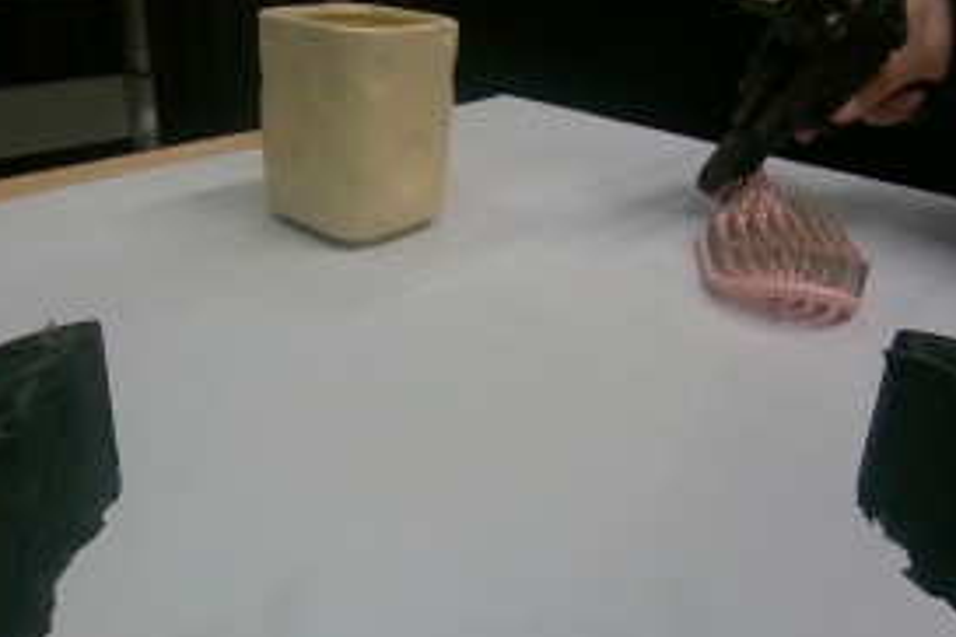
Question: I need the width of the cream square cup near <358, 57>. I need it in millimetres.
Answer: I'd estimate 97 mm.

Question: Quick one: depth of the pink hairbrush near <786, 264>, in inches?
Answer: The depth is 14.0 in.

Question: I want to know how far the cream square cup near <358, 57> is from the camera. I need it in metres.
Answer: About 0.351 m from the camera.

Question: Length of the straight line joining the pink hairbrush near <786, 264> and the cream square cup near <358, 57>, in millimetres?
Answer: Looks like 222 mm.

